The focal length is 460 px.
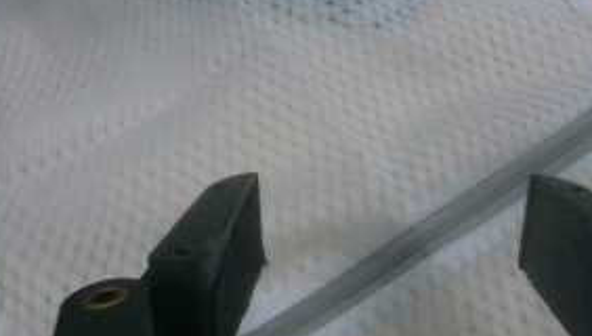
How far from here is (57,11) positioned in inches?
9.41

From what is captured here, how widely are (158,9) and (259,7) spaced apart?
5.1 centimetres

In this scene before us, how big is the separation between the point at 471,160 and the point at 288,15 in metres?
0.107

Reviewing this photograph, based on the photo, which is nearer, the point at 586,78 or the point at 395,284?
the point at 395,284

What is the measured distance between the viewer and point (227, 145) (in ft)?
0.622

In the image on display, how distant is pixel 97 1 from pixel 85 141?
0.269 feet

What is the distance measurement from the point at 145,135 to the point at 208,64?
0.139 feet

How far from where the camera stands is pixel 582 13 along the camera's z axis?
0.648 ft

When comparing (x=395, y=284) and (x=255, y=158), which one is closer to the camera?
(x=395, y=284)

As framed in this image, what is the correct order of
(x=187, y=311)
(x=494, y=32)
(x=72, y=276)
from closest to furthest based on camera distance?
(x=187, y=311)
(x=72, y=276)
(x=494, y=32)

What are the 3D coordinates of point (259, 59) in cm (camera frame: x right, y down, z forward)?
(-1.6, -4.8, 20.7)

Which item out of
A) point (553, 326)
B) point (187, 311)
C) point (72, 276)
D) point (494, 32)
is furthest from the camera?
point (494, 32)

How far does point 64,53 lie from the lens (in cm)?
22.5

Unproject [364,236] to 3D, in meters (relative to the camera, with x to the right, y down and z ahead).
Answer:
(0.025, 0.025, 0.163)

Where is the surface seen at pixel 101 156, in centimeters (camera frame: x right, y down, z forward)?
(-7.8, -0.5, 19.6)

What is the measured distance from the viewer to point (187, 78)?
0.683 feet

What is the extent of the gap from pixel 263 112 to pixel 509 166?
0.102m

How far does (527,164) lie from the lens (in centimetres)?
16.7

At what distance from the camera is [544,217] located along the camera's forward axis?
8.8 centimetres

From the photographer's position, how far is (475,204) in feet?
0.531

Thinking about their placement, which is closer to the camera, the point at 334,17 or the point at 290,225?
the point at 290,225

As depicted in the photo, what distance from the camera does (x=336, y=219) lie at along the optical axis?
0.168m

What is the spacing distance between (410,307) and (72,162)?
14.5 centimetres
